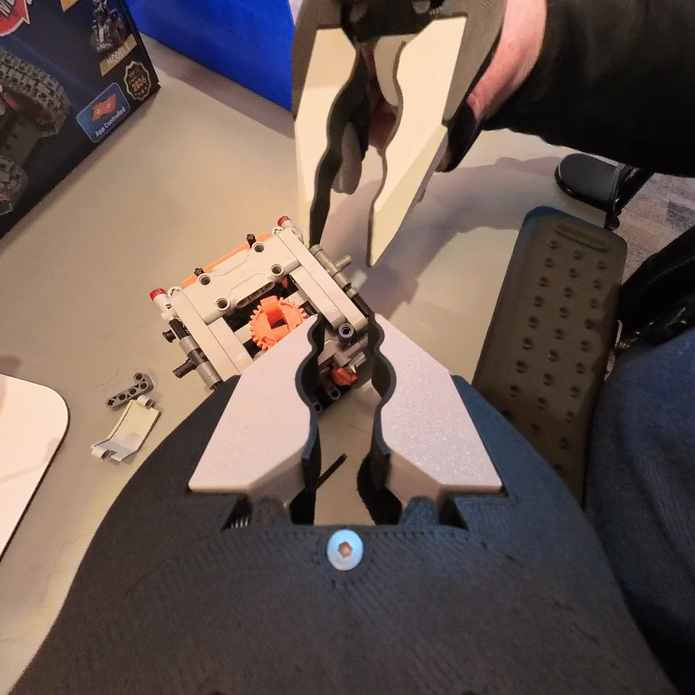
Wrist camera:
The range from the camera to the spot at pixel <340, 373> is 15.7cm.
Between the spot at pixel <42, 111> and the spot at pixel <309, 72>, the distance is 24.6cm.
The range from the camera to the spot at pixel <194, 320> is 14.0cm.
